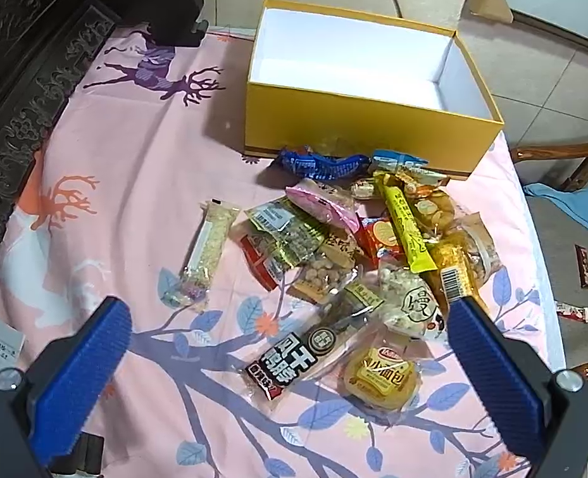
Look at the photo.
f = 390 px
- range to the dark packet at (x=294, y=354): 0.356 meters
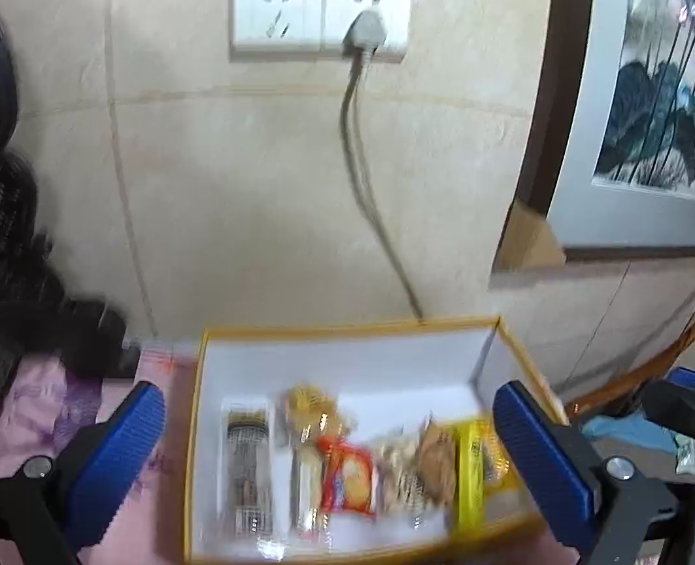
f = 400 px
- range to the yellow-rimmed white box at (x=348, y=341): 0.410 meters
